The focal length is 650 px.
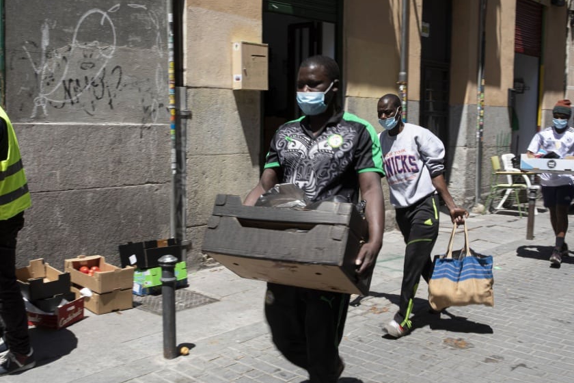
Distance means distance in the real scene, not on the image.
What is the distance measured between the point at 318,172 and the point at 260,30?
16.7 feet

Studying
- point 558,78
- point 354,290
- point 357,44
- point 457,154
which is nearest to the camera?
point 354,290

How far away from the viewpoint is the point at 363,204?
10.6ft

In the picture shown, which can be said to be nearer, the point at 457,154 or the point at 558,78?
the point at 457,154

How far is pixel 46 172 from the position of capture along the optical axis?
233 inches

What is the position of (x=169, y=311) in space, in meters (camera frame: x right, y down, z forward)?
(-0.84, 0.86, 4.62)

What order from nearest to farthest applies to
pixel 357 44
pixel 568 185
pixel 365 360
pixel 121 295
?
pixel 365 360
pixel 121 295
pixel 568 185
pixel 357 44

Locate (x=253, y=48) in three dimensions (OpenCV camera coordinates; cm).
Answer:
(-39, -167, 753)

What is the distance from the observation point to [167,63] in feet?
22.8

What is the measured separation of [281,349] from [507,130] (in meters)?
11.5

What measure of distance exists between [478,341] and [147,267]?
10.5 ft

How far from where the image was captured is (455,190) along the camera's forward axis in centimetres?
1252

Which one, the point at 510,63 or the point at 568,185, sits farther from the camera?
the point at 510,63

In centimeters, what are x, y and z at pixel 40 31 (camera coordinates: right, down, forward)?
(-227, -147, 590)

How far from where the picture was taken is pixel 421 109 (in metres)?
11.8

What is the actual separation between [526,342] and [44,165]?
175 inches

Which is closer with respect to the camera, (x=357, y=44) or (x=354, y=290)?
(x=354, y=290)

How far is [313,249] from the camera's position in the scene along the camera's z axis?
2.69m

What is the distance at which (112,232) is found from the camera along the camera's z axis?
6564 mm

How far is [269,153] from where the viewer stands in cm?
353

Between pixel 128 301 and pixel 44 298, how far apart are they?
0.85m

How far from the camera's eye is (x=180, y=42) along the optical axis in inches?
277

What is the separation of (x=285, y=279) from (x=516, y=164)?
12.2m
